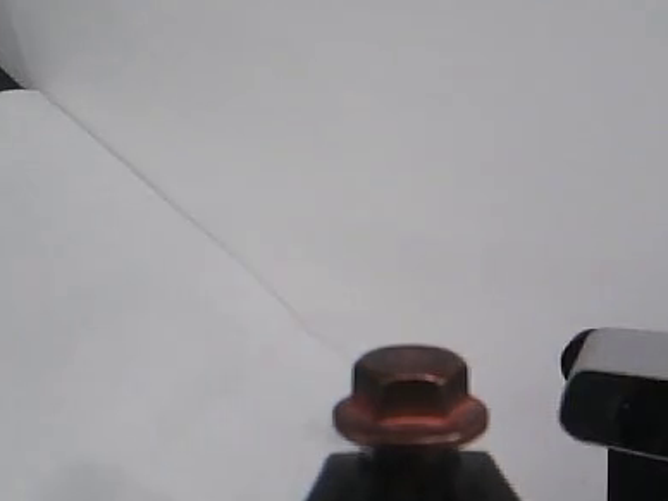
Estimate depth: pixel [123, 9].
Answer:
around 26.0in
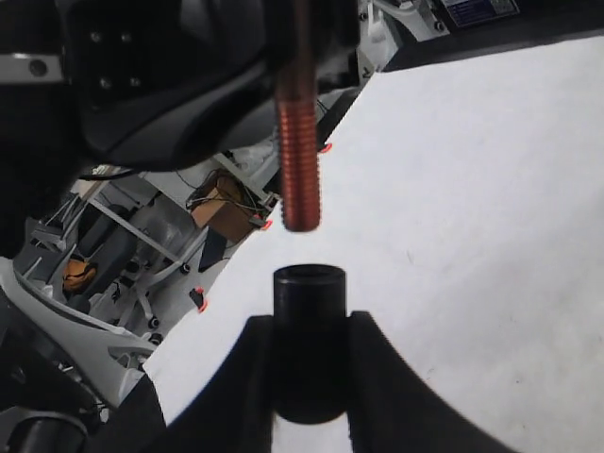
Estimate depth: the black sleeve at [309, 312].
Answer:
around 4.1in
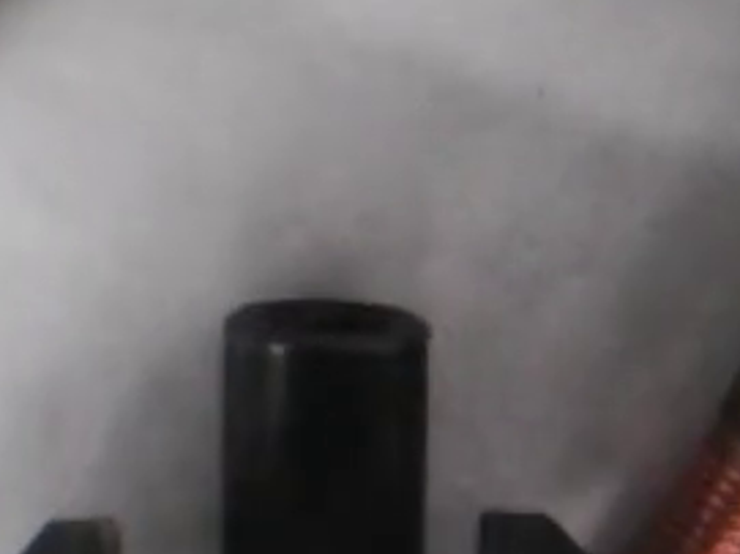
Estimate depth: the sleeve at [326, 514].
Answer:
around 4.8in
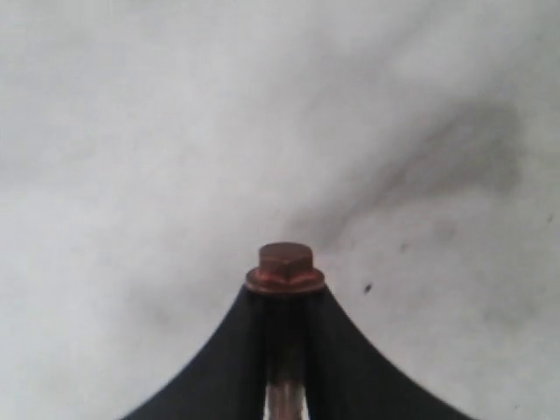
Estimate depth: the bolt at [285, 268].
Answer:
around 4.0in
